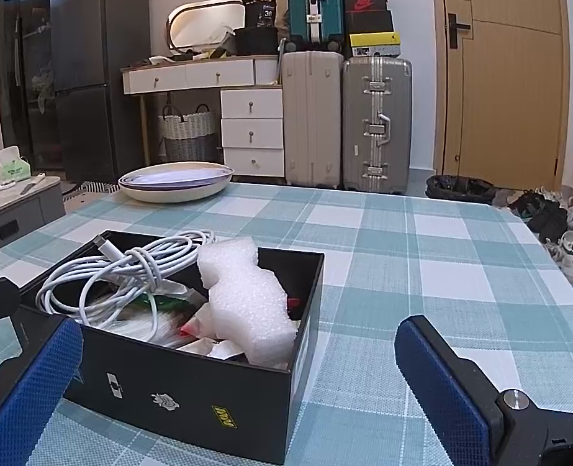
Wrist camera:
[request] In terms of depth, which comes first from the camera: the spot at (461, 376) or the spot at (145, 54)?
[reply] the spot at (461, 376)
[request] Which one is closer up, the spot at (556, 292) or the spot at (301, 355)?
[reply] the spot at (301, 355)
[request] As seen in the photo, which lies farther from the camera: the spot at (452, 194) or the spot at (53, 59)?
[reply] the spot at (53, 59)
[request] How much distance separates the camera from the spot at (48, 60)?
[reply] about 211.7 cm
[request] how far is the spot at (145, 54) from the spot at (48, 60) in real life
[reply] about 74.3 cm
